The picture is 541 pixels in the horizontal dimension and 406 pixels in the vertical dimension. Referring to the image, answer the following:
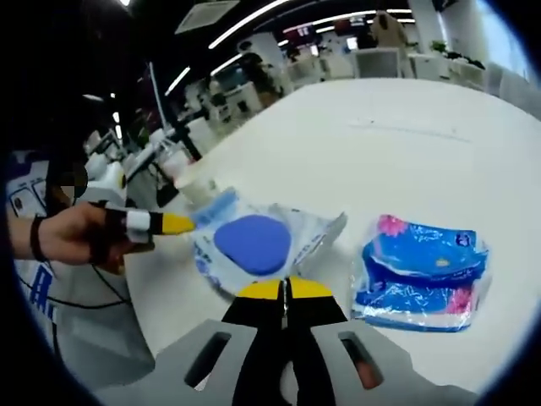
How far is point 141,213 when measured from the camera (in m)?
0.170

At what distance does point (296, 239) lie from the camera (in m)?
0.154

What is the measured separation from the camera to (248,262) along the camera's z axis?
15.8cm

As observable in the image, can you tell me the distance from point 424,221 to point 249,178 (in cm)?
29.9

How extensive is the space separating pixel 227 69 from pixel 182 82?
1.294 meters

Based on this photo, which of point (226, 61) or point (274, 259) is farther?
point (226, 61)

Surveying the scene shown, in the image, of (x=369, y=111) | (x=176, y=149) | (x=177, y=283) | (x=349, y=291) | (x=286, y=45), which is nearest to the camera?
(x=349, y=291)

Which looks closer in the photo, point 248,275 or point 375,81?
point 248,275

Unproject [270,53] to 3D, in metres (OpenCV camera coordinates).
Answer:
(-0.151, -3.080, 2.891)

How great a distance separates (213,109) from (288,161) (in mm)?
4445

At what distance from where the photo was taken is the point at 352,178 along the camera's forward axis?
0.238 meters

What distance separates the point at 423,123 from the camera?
0.265 metres

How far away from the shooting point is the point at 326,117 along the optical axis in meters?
0.432

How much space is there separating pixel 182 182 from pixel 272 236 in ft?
0.650

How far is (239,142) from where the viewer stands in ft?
1.736

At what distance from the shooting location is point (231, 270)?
0.164m

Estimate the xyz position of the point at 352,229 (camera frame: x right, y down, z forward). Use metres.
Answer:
(0.082, 0.034, 0.184)

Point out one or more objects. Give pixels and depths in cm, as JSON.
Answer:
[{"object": "table", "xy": [407, 145], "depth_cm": 24.2}, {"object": "blue tissue pack", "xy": [422, 275], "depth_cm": 9.8}]
